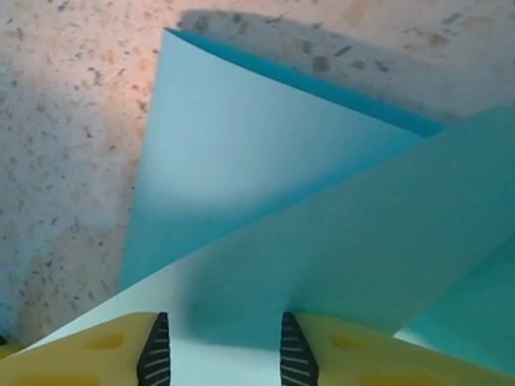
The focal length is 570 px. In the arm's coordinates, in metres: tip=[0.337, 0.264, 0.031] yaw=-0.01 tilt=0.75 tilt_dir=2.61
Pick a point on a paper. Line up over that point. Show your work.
Paper: pixel (258, 168)
Going straight down, the gripper lands at: (277, 308)
Offset right in the image ≈ -0.008 m
Offset up in the image ≈ 0.025 m
Image right, in the arm's axes = (cos(yaw), sin(yaw)) = (cos(-0.01), sin(-0.01)) = (1.000, -0.010)
Image up, in the arm's axes = (-sin(yaw), cos(yaw)) = (0.010, 1.000)
Move = offset right * image right + offset up * image up = -0.008 * (1.000, -0.010) + 0.025 * (0.010, 1.000) = (-0.008, 0.025) m
Target = tip + move = (0.337, 0.264) + (-0.008, 0.025) = (0.329, 0.289) m
Length of the move = sqrt((-0.008)^2 + 0.025^2) = 0.026 m
Lined up before the move (within 0.02 m)? 0.026 >= 0.02, so no
